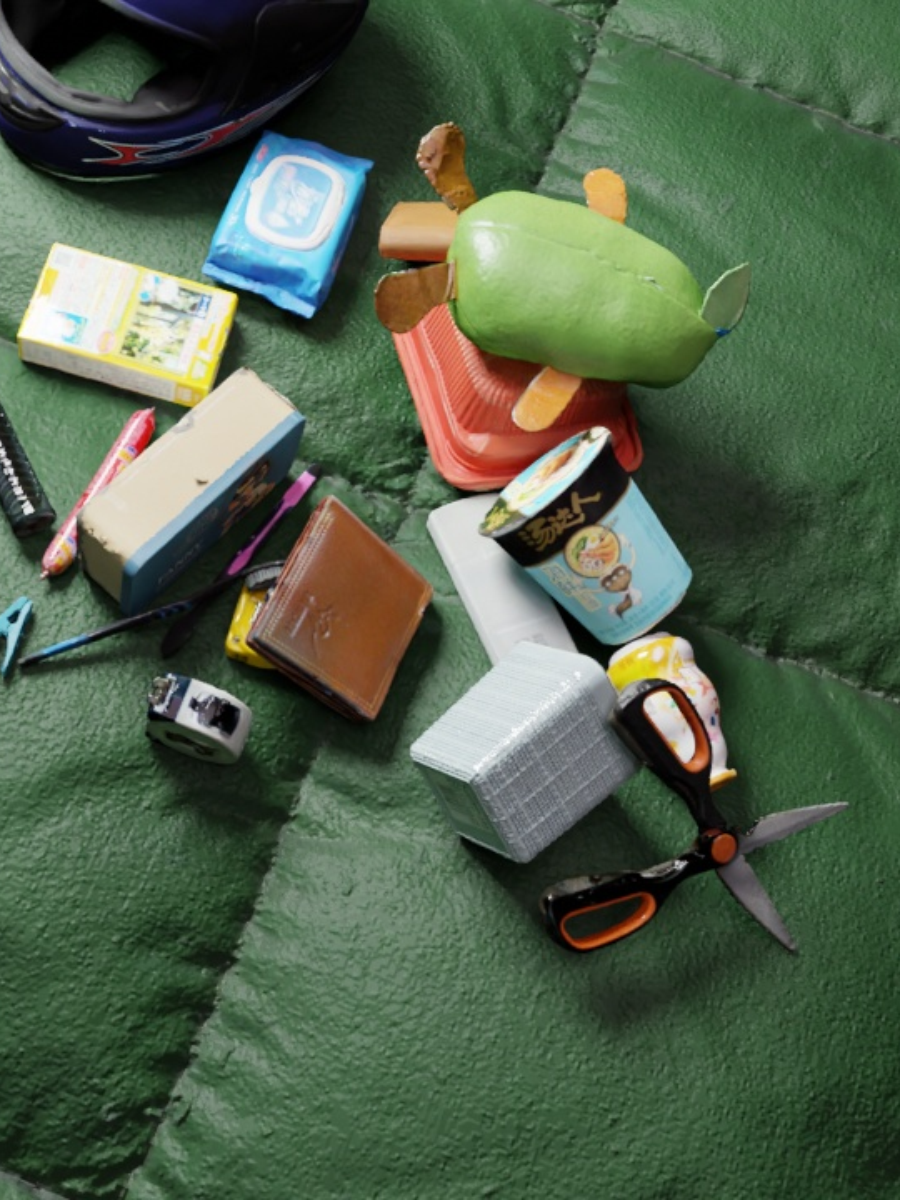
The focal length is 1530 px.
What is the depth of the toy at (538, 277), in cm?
103.9
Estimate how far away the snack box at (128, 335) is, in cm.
110.0
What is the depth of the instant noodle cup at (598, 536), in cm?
103.6
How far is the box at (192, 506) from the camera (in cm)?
102.0
